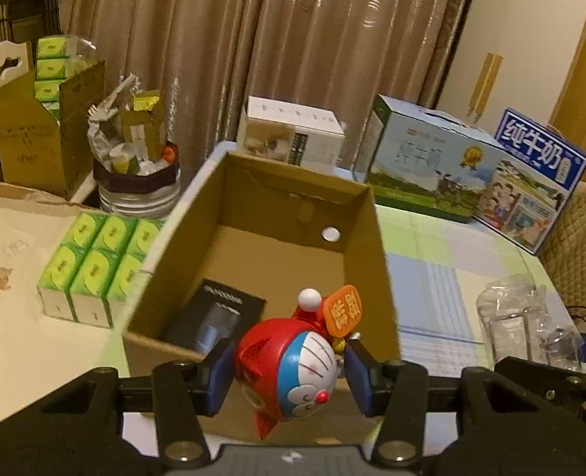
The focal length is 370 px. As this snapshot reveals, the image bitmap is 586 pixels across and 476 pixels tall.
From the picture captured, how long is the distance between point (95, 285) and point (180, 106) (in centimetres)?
118.6

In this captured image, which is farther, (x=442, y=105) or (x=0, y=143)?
(x=442, y=105)

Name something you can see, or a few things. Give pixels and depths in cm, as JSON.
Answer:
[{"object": "black packet", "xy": [215, 312], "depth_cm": 36.6}, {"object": "white box", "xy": [291, 132], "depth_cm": 63.1}, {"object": "open cardboard box", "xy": [379, 261], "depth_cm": 38.7}]

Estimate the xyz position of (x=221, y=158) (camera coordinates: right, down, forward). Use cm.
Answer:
(-9.4, -10.6, 47.1)

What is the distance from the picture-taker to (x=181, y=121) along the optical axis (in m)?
1.61

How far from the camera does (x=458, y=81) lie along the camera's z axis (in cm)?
124.1

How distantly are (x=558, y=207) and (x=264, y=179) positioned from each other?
0.66 metres

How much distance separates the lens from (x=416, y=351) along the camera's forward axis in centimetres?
44.7

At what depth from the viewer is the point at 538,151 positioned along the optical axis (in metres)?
0.65

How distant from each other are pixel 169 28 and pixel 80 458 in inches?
67.13

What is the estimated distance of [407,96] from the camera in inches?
56.31

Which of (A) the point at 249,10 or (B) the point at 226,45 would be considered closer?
(A) the point at 249,10

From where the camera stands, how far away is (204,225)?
0.46m

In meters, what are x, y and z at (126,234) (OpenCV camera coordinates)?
(-0.373, -0.012, 0.759)

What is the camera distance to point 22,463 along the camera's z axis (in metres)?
0.04

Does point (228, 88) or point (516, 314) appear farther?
point (228, 88)

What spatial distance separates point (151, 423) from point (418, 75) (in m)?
1.54

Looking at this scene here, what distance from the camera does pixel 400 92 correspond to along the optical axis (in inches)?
57.00
